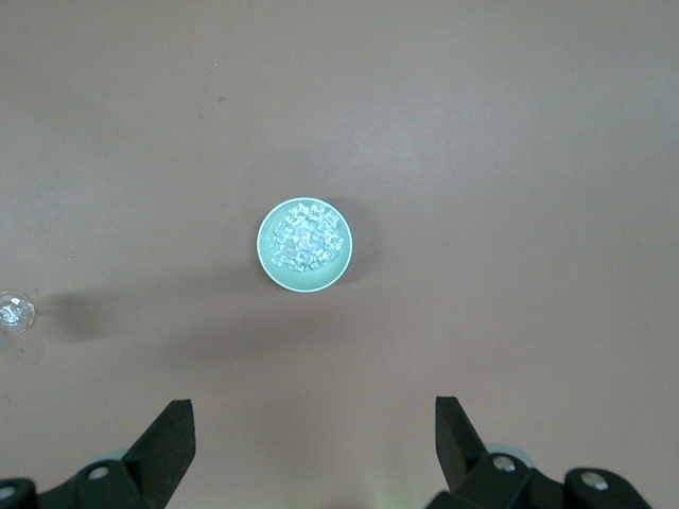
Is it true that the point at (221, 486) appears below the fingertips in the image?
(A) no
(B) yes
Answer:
(B)
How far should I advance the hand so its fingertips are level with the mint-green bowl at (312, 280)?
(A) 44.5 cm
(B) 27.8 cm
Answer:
(A)
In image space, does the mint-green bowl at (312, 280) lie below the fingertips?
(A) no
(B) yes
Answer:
(A)
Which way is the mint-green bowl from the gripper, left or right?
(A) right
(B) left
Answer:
(B)
